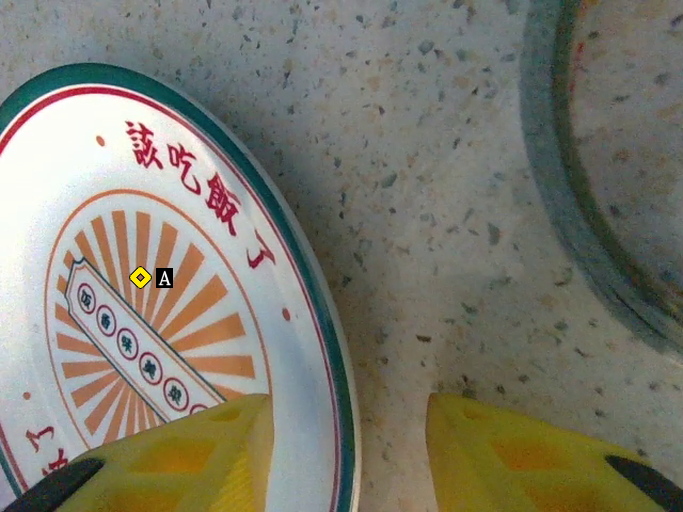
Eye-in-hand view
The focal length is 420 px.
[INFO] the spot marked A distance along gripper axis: 4.9 cm
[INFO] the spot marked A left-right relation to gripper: Left
